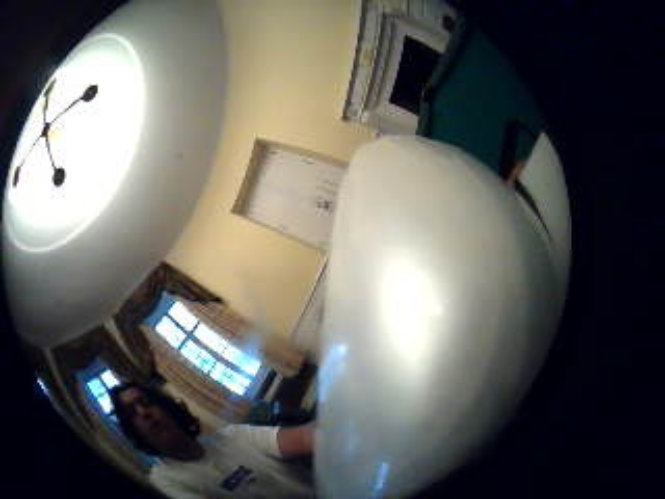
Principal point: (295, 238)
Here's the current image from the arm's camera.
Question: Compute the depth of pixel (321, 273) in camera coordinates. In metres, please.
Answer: 2.4 m

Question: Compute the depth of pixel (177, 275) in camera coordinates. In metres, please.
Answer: 2.4 m

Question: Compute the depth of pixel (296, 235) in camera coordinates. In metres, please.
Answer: 2.8 m

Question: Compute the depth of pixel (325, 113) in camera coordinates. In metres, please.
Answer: 2.0 m

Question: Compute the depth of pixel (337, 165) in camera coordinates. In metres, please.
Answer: 2.6 m

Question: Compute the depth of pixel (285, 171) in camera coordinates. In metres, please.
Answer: 2.9 m

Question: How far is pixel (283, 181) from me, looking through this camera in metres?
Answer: 2.9 m

